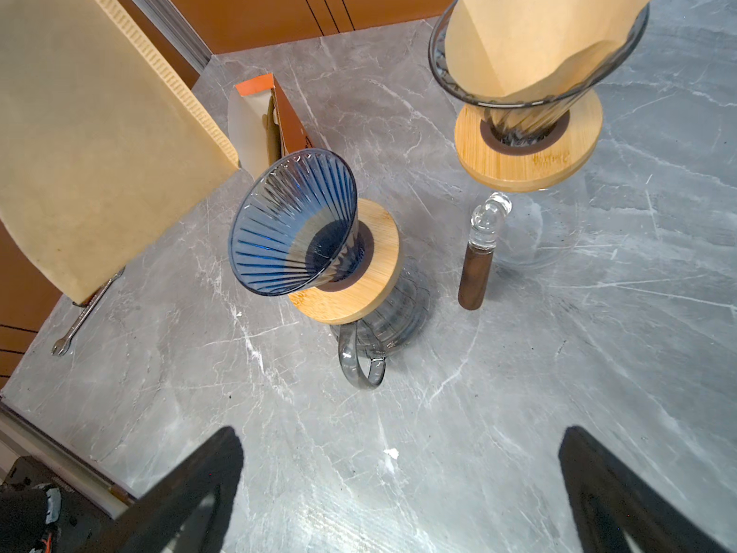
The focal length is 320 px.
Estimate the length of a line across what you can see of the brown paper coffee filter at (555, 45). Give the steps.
Real size ≈ 9.1 cm
Endpoints: (446, 45), (622, 45)
Size in the image = 622 − 446 = 176 px
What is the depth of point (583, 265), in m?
0.29
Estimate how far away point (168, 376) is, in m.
0.40
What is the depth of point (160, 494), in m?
0.07
